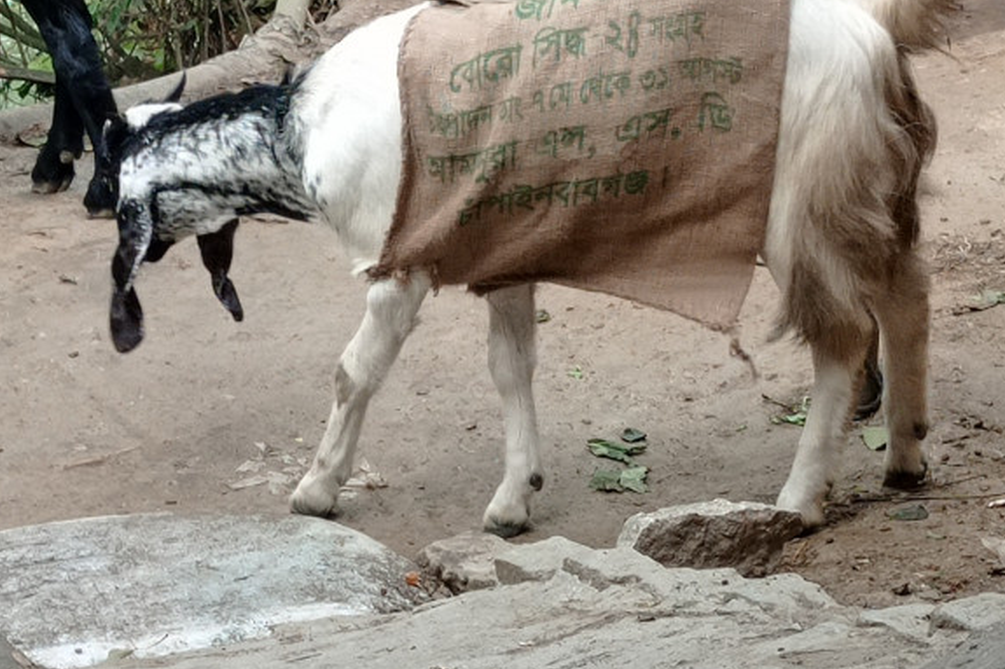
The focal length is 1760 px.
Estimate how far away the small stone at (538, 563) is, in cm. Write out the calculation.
Endpoints: (494, 571), (593, 550)
Actual size ≈ 23.4 cm
Apparent size = √((593 - 494)² + (571 - 550)²) = 101 px
Depth = focal length · actual size / apparent size = 1760 · 23.4 / 101 = 407.8 cm
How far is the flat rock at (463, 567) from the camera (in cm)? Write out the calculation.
Endpoints: (418, 563), (510, 547)
Actual size ≈ 24.1 cm
Apparent size = √((510 - 418)² + (563 - 547)²) = 93 px
Depth = focal length · actual size / apparent size = 1760 · 24.1 / 93 = 456.1 cm
